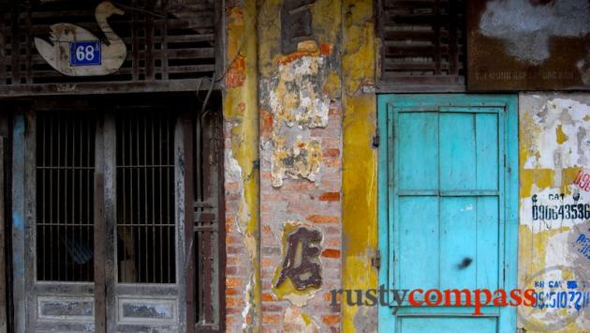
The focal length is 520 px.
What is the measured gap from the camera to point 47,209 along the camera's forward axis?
173 inches

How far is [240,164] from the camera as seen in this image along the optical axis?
3930 mm

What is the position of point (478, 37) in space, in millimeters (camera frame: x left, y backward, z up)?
(-1377, -3877, 965)

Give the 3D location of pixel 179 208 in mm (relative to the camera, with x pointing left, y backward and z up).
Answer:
(955, -4258, -348)

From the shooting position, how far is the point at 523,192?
3.89 metres

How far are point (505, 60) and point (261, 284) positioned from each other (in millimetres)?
2474

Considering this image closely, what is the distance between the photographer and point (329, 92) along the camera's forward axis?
3.84 m

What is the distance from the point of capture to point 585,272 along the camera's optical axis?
12.8 feet

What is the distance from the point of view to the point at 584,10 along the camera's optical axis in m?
3.87

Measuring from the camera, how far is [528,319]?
3904 mm

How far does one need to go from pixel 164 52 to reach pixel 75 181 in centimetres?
137

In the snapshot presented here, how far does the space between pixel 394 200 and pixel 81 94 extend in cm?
256

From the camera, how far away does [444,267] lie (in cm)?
389

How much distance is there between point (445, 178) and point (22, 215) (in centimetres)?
350

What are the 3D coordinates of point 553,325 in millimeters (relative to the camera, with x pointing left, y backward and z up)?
(-1958, -3898, -1204)

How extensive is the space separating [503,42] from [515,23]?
16cm

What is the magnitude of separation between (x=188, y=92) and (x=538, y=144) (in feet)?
8.83

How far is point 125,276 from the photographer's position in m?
4.31
